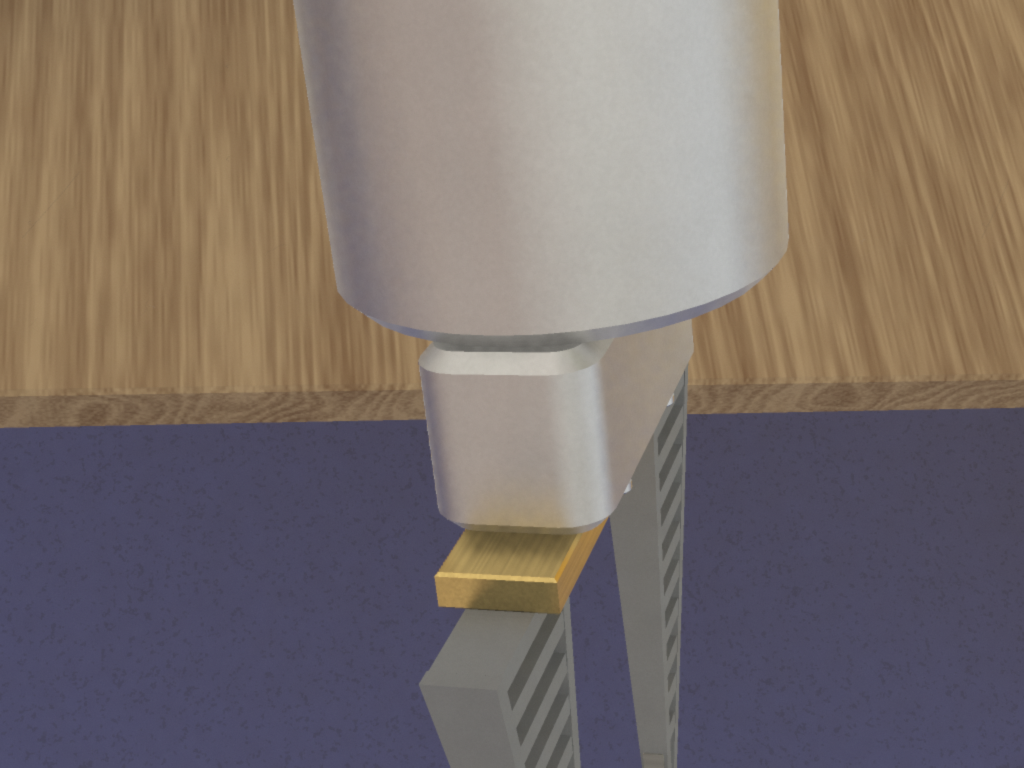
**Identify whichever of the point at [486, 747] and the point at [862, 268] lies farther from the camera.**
the point at [862, 268]

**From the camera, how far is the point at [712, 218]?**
243 mm

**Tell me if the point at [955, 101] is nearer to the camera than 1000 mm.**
yes

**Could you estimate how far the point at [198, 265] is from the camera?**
670 mm

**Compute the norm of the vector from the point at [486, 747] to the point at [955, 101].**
602 mm

